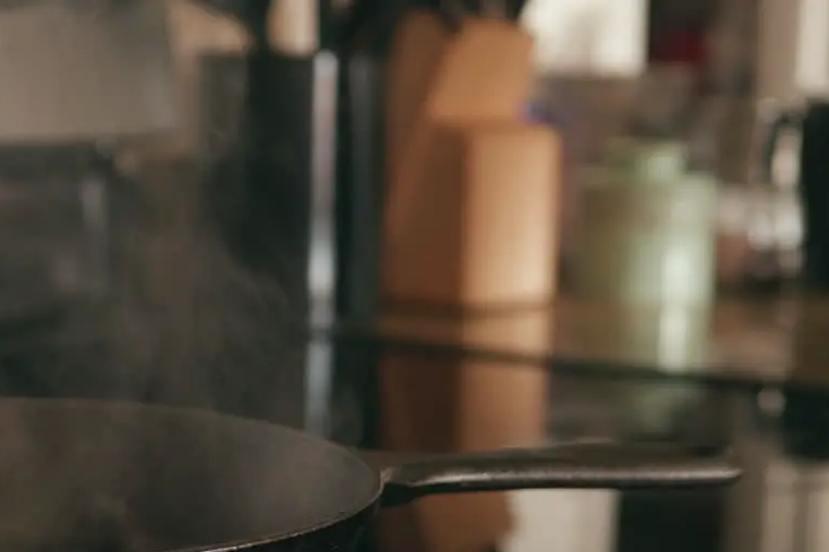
- Any idea how far the skillet handle at pixel 557,469 is from the knife block at pixel 479,219 (m)? Just the number.
= 0.87
- Teleop here, how wide is the knife block at pixel 479,219 so I can set the jaws (m)? Just the number.
= 0.11
- How far does the camera sit from the knife block at pixel 479,219 (m)? Just the number.
= 1.65
- What's the camera depth reading for the skillet handle at pixel 557,469 (m)? Just the number.
= 0.79
